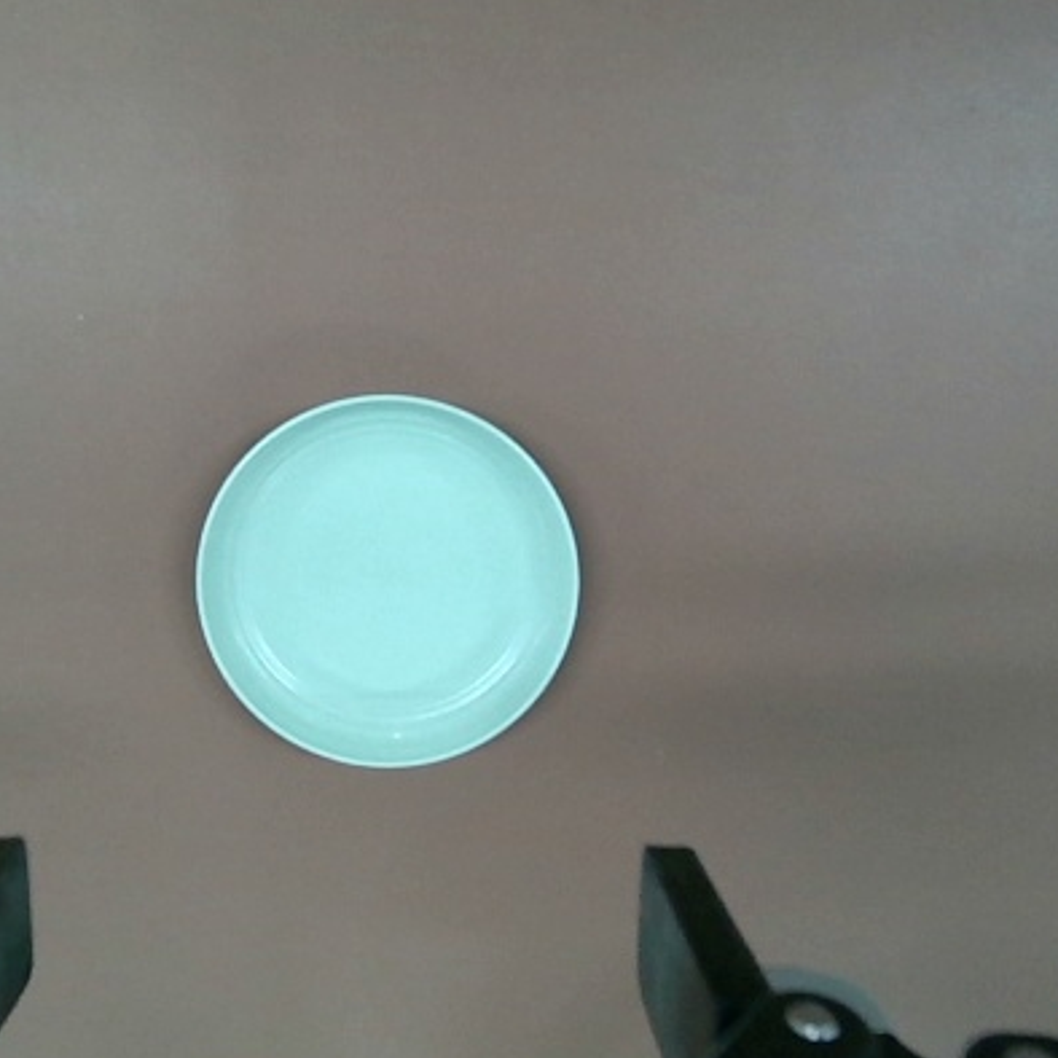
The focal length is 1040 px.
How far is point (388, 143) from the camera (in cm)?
53.1
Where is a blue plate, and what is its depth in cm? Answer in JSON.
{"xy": [390, 554], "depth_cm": 55.8}
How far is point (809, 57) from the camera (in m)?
0.52
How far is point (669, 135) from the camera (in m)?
0.53
